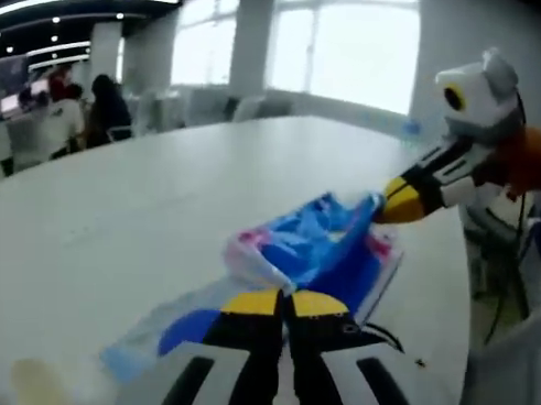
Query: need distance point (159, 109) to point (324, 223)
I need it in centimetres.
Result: 295.8 cm.
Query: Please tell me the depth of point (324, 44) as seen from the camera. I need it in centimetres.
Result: 202.7 cm.
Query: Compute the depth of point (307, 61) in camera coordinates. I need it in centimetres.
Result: 221.0 cm.
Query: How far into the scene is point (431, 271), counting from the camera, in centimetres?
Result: 32.2 cm.
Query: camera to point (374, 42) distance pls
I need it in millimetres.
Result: 1715 mm.
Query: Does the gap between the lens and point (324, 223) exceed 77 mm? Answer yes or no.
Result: Yes.
